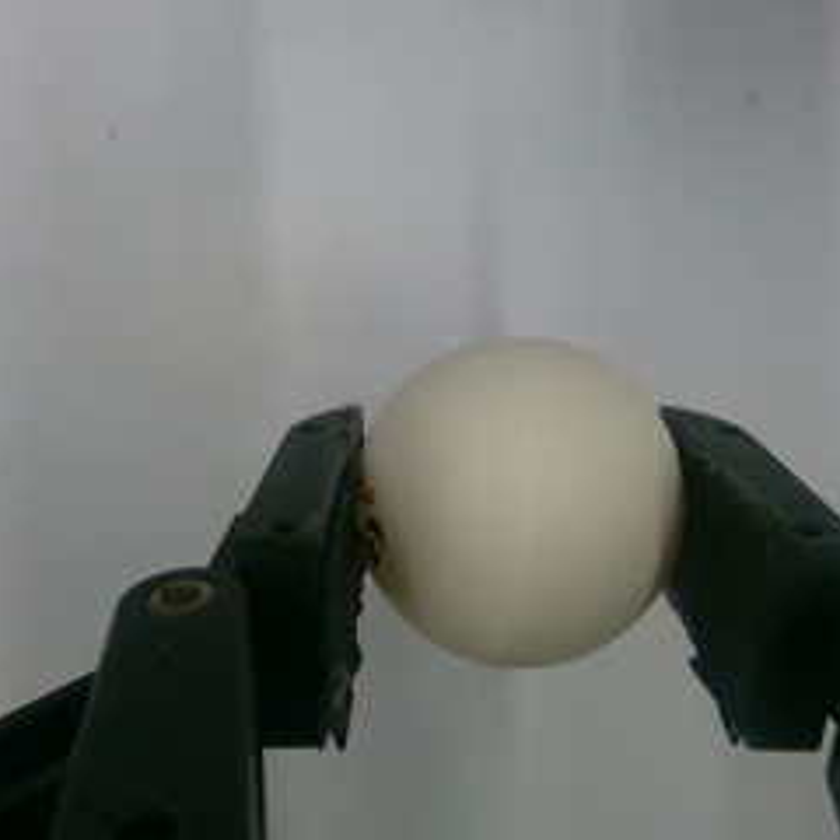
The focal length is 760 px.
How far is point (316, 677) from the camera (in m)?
0.068
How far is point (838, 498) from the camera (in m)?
0.162
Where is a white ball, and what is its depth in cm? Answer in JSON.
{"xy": [519, 453], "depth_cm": 7.1}
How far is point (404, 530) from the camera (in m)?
0.074
